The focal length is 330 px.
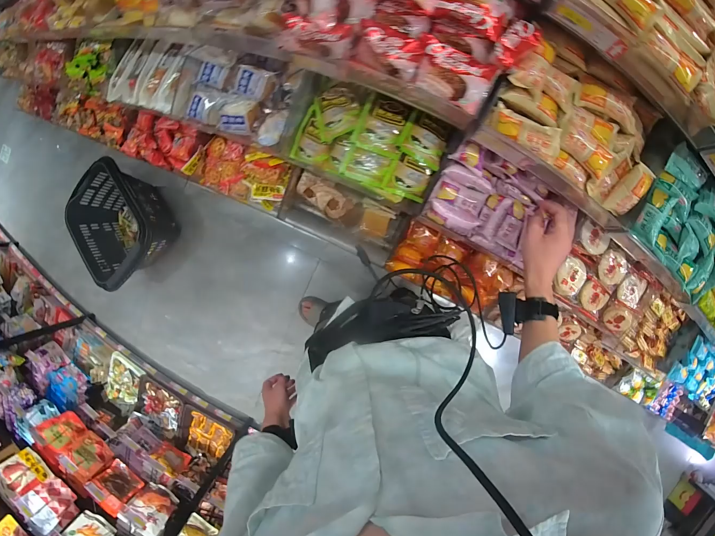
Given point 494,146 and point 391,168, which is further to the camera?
point 391,168

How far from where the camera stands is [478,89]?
14.52 inches

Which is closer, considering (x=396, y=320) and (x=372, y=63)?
(x=372, y=63)

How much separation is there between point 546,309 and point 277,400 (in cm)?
52.6

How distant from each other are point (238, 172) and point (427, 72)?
1.917 feet

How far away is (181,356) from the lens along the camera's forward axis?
1.487 metres

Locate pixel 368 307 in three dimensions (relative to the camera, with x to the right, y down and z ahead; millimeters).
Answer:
(18, 64, 540)

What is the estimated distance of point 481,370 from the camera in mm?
419

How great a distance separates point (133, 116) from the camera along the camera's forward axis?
0.801m

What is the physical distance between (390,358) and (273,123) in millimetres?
488

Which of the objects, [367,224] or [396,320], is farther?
[367,224]

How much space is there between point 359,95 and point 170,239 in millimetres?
1265

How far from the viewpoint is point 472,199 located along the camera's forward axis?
1.914 feet

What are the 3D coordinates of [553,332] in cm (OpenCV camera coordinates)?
(30.5, 9.7, 44.1)

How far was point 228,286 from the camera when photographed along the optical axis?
4.848ft

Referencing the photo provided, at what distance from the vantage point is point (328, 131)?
60.1 cm

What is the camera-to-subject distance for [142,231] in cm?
104.9

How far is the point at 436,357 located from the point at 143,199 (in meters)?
1.360

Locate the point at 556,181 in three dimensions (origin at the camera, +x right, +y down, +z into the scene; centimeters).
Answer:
(31.8, -14.2, 44.5)

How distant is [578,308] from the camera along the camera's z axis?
617mm

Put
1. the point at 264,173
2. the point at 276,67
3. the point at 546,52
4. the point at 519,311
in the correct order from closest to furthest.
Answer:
the point at 546,52 < the point at 519,311 < the point at 276,67 < the point at 264,173

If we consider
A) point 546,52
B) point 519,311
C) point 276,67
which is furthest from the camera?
point 276,67

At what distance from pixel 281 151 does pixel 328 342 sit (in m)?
0.372
